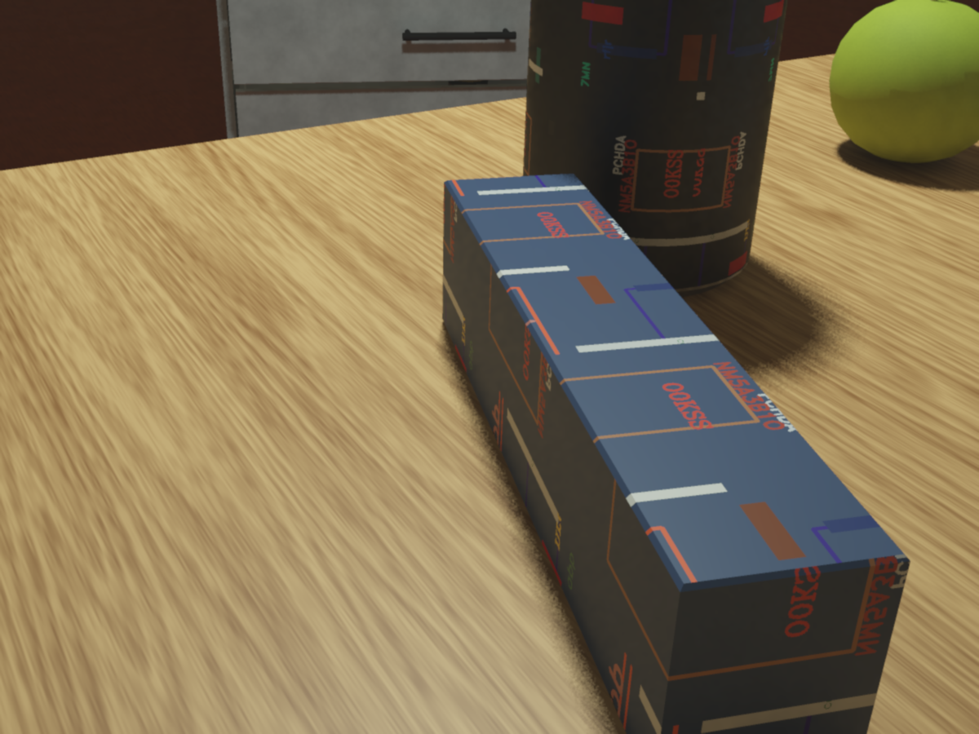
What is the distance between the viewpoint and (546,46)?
333 millimetres

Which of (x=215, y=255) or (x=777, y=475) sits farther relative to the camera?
(x=215, y=255)

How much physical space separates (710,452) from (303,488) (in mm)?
101

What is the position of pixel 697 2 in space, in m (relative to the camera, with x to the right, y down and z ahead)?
(0.055, -0.096, 0.308)

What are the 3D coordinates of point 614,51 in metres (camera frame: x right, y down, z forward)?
(0.034, -0.085, 0.317)

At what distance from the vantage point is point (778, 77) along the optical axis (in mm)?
588

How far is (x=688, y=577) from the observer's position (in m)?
0.170

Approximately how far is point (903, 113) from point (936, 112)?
0.012 metres

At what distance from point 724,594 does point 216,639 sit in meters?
0.099

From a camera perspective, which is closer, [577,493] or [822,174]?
[577,493]

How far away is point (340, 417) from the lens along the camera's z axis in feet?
0.947

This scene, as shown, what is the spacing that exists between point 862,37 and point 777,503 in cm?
31.8

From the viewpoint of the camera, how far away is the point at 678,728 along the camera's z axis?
183 millimetres

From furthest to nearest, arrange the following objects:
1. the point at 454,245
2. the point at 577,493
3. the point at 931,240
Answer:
the point at 931,240
the point at 454,245
the point at 577,493

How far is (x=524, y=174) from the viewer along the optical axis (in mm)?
365

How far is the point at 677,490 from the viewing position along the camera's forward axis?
190 millimetres

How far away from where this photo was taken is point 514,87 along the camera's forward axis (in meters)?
1.801
